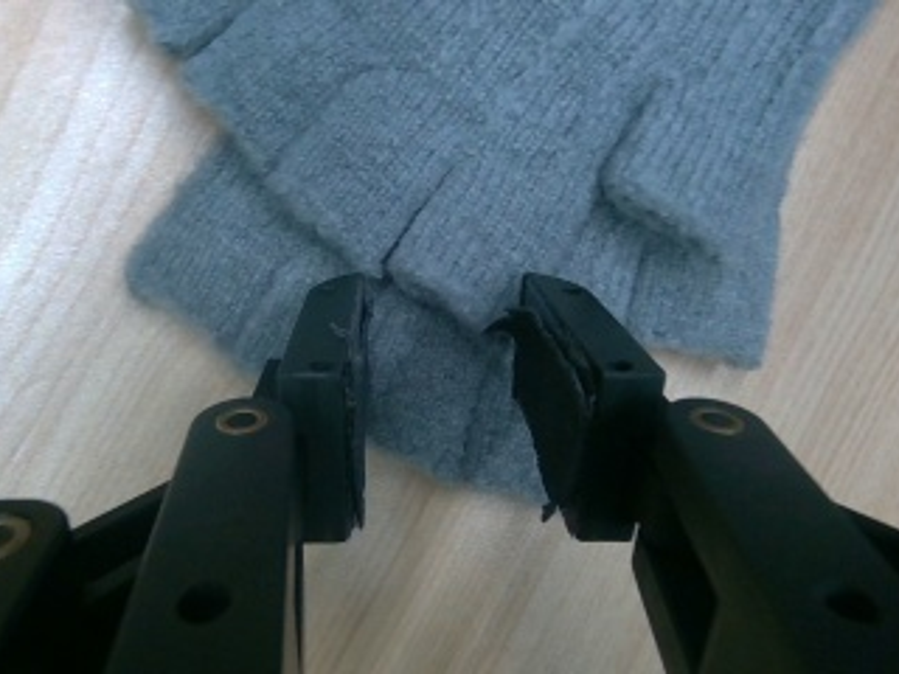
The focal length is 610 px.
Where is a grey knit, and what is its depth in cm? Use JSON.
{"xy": [478, 155], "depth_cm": 10.4}
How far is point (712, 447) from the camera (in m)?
0.067
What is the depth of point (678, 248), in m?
0.110
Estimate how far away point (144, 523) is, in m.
0.067
